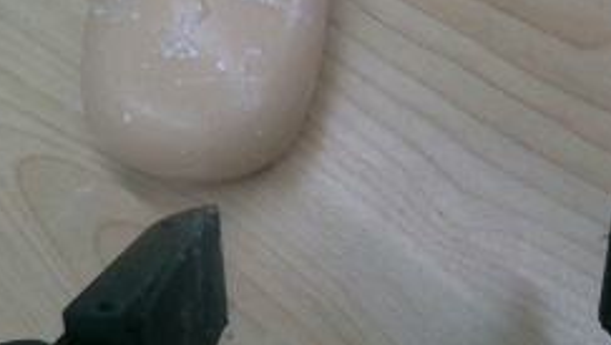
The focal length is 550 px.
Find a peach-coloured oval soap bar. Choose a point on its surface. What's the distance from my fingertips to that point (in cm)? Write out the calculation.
Where the fingertips would meet: pixel (414, 243), depth ~ 11.2 cm
Peach-coloured oval soap bar: pixel (204, 39), depth ~ 12.0 cm
Forward = object depth - fingertip depth = 12.0 - 11.2 = 0.8 cm
Right of the fingertips ~ -4.5 cm
Down from the fingertips ~ -4.4 cm
Straight-line distance = sqrt(forward**2 + right**2 + down**2) = sqrt(0.8**2 + (-4.5)**2 + (-4.4)**2) = 6.3 cm
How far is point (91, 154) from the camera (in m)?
0.142
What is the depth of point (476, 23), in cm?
15.2
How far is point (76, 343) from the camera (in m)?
0.063
